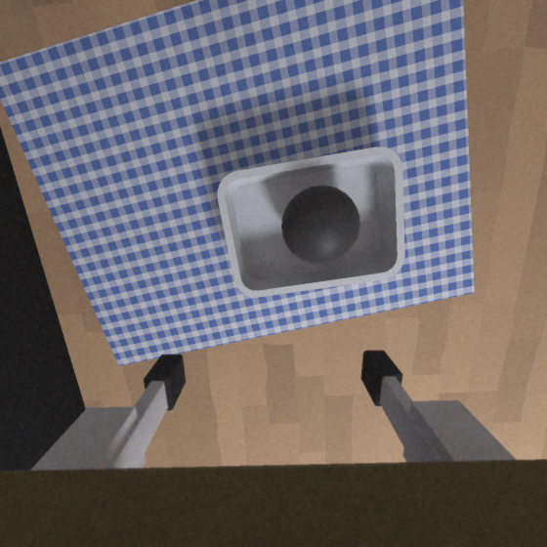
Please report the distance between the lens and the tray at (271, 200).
The camera is separated from the tray at (271, 200) by 23.4cm.

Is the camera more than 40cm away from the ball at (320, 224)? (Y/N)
N

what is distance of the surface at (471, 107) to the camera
In this image, the depth of the surface at (471, 107) is roughly 21.5cm.

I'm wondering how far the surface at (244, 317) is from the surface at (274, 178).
As the crow flies, the surface at (274, 178) to the surface at (244, 317) is 14.5cm.

